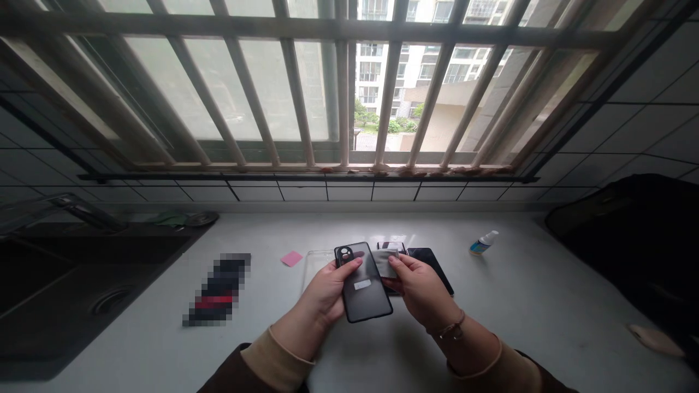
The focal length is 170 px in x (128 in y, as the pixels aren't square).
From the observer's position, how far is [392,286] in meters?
0.329

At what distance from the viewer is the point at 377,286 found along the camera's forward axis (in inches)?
12.36

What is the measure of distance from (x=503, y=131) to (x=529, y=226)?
0.416 meters

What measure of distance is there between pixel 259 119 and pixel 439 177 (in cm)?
53.8

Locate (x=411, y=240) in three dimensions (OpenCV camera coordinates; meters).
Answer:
(0.167, 0.169, 0.513)

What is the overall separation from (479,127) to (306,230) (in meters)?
0.798

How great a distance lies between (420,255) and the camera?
1.516ft

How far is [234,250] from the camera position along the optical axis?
0.459 metres

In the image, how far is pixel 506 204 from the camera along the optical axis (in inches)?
24.71

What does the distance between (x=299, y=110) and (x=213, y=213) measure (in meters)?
0.544

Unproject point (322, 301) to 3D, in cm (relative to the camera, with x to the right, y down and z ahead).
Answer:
(-5.1, 22.0, 27.8)

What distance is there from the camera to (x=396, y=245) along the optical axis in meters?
0.495

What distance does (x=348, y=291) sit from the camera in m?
0.313

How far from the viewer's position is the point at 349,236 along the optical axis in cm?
52.5

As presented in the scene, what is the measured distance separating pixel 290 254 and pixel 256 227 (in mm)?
185

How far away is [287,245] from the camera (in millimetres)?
481

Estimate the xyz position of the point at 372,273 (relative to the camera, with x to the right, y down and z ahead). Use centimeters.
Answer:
(3.3, 19.5, 33.6)
